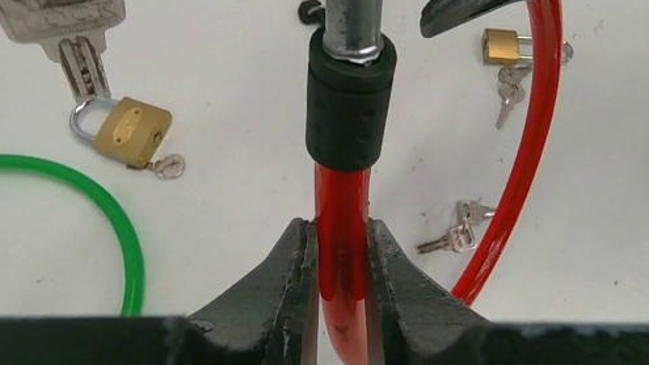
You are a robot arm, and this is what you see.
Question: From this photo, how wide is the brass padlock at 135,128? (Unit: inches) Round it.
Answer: 2 inches.

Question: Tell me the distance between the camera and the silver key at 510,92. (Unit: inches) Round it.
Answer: 16 inches.

